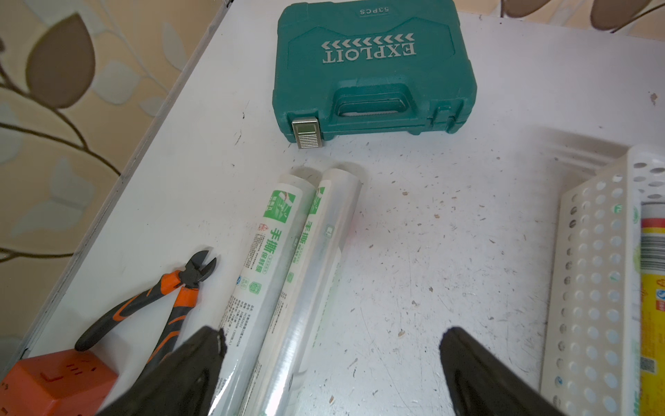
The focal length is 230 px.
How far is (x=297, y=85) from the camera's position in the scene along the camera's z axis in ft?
0.938

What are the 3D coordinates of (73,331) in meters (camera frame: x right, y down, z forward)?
(-0.298, 0.135, 0.267)

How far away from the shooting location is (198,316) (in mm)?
264

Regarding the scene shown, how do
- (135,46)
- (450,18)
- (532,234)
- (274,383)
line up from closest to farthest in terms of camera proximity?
(274,383), (532,234), (450,18), (135,46)

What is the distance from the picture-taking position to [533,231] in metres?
0.269

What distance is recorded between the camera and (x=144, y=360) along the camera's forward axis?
0.253 meters

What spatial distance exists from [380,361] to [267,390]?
113mm

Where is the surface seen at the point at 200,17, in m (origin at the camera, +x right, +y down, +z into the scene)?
(-0.254, -0.342, 0.445)

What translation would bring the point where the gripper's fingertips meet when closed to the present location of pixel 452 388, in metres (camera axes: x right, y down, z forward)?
(0.046, 0.014, -0.008)

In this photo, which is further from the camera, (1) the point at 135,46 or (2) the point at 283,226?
(1) the point at 135,46

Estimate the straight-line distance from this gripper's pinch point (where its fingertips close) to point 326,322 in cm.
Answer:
17.3

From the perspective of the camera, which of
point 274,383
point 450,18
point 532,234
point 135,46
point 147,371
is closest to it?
point 274,383

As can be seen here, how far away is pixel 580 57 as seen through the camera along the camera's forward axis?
34.2cm

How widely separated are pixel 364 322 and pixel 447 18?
368 millimetres

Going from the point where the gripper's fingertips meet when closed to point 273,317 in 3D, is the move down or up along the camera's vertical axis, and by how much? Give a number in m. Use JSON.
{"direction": "down", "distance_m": 0.049}

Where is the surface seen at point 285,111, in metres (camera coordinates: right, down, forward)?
(-0.055, -0.106, 0.275)

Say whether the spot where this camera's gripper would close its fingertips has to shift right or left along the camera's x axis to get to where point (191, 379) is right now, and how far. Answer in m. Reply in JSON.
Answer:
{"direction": "left", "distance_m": 0.048}

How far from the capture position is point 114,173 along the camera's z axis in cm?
36.8

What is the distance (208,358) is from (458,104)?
31.1 cm

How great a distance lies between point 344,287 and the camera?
26.4 centimetres

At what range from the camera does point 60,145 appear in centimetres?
30.0

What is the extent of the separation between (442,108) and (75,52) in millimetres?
460

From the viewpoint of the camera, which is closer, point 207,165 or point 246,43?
point 207,165

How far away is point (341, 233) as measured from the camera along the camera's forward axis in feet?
0.783

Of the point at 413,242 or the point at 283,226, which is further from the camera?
the point at 413,242

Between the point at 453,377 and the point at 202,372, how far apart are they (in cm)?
9.3

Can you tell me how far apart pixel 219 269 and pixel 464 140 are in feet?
1.150
